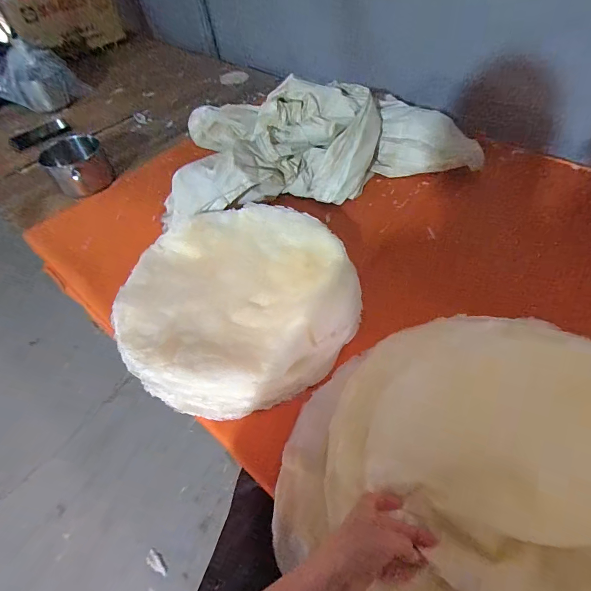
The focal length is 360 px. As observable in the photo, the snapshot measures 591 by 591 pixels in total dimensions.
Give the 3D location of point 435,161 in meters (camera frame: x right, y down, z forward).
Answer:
(0.297, -0.283, 0.761)

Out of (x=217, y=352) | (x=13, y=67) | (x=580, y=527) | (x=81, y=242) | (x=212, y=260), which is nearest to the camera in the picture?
(x=580, y=527)

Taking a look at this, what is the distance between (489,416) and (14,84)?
4.707ft

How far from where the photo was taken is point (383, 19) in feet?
3.298

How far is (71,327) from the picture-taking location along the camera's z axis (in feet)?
4.266

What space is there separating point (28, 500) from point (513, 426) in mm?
1372

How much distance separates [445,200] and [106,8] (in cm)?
162.2

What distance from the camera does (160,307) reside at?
1.791 ft

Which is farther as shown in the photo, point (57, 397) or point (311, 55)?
point (57, 397)

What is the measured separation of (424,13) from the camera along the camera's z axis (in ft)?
3.167

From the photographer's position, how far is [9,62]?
1.038 m

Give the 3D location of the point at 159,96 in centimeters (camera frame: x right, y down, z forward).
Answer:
(-42.9, -62.5, 113.4)

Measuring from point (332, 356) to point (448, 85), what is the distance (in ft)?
3.059

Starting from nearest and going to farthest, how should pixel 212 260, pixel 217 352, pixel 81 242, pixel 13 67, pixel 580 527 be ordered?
pixel 580 527
pixel 217 352
pixel 212 260
pixel 81 242
pixel 13 67

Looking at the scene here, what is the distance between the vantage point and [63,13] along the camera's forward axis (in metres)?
1.400

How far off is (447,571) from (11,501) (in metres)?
1.298

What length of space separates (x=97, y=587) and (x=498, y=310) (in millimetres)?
1137

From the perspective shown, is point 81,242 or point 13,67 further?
point 13,67

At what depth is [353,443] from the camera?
1.390 feet

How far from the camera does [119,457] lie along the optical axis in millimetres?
1020

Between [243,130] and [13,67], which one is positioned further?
[13,67]

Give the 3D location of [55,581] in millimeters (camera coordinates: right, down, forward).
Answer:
(-596, 711, 865)

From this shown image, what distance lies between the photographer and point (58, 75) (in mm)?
1145
